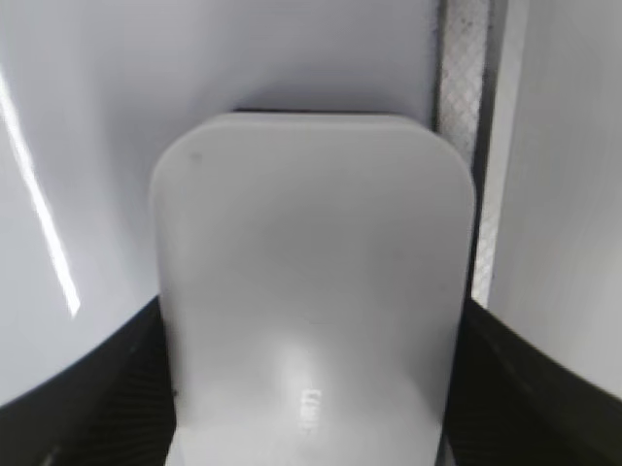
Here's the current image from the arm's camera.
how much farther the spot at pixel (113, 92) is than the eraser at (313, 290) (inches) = 1.2
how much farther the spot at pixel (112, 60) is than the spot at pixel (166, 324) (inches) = 0.8
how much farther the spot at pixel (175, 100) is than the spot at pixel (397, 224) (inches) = 1.3
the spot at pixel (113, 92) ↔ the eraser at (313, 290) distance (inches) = 3.0
